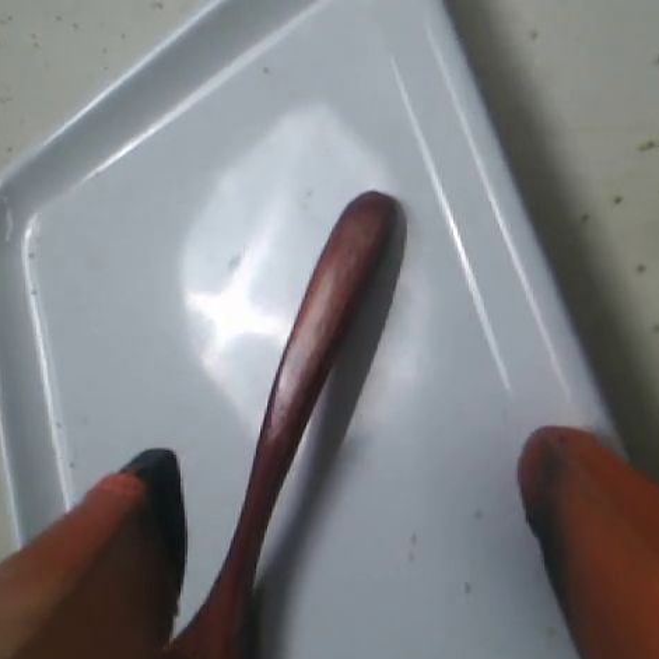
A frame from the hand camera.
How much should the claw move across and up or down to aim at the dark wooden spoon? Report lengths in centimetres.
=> 3.7 centimetres left, 6.5 centimetres down
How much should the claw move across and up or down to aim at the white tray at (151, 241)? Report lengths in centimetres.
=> 6.4 centimetres left, 1.7 centimetres up
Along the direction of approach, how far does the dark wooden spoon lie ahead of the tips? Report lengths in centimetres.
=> 3.3 centimetres
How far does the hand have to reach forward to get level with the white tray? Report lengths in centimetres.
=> 11.0 centimetres
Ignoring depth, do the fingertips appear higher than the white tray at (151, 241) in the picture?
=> no
